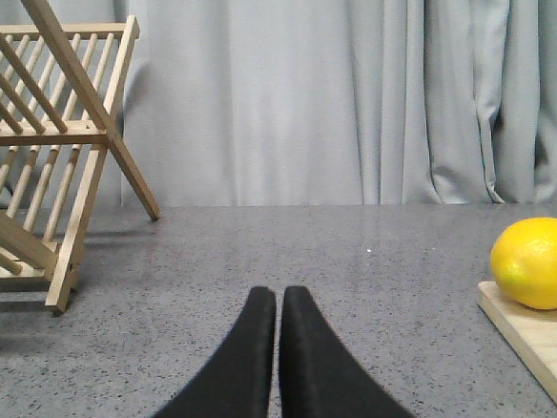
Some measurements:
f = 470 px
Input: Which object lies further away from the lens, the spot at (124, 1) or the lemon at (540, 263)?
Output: The spot at (124, 1), by depth.
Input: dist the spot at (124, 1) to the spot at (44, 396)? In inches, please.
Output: It's about 21.2 in.
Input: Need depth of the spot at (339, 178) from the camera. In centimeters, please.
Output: It's about 71.2 cm away.
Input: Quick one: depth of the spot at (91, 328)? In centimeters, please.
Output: Roughly 37.8 cm.
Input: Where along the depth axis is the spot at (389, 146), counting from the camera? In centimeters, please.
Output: 69.1 cm, roughly.
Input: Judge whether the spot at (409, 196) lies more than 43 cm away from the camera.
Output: yes
